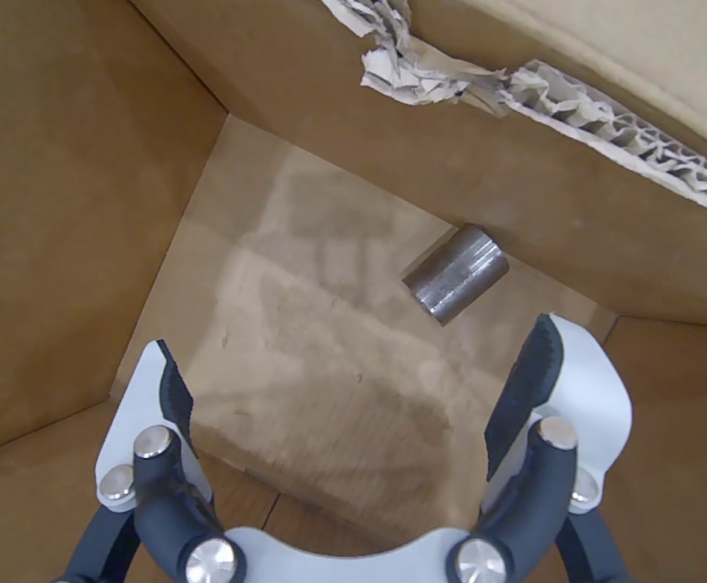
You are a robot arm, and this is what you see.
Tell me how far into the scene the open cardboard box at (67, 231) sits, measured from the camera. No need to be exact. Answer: 0.17 m.
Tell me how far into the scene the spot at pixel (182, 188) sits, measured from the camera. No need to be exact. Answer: 0.23 m.
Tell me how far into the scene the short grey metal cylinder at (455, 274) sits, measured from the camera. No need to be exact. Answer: 0.20 m.
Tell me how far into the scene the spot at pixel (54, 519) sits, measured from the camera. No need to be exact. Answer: 0.16 m.
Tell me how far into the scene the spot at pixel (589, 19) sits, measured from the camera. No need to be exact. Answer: 0.07 m.
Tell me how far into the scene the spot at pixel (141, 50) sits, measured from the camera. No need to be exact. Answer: 0.16 m.
